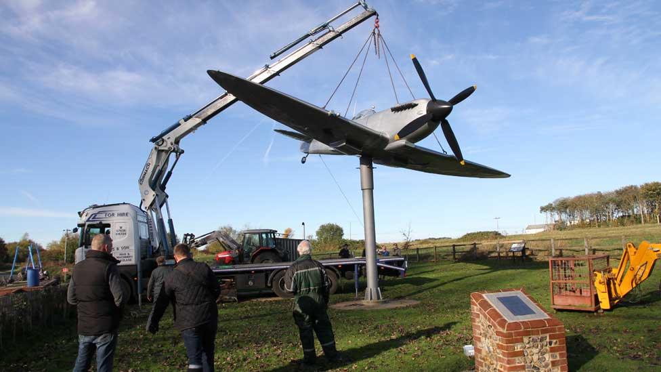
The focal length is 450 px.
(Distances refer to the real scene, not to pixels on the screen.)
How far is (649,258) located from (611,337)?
3413 mm

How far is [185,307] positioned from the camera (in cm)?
537

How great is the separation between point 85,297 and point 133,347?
457 centimetres

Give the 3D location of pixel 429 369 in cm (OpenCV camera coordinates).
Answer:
(140, 261, 643)

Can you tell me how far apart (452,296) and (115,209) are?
11.6m

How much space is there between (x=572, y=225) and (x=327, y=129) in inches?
3089

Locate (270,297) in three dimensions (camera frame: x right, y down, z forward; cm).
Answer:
(-231, 429, 1748)

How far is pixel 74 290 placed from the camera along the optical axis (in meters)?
5.16

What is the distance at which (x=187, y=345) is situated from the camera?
211 inches

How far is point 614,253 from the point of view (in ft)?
82.0

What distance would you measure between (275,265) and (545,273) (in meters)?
11.4

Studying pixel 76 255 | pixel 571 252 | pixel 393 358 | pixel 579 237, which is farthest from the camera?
pixel 579 237

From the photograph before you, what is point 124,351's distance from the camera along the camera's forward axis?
876cm

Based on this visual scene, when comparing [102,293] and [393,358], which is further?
[393,358]

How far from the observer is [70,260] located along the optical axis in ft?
134

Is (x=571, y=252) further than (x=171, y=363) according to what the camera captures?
Yes

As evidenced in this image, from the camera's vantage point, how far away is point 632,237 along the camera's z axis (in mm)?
34188

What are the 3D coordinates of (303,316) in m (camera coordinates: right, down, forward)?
(-0.40, 1.96, 6.80)

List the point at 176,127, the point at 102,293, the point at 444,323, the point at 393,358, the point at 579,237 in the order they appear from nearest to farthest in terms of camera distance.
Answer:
the point at 102,293 < the point at 393,358 < the point at 444,323 < the point at 176,127 < the point at 579,237

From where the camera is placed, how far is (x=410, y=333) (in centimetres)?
891

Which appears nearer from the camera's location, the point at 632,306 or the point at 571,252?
the point at 632,306

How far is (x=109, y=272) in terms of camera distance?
5109mm

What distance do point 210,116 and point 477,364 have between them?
14.7 m
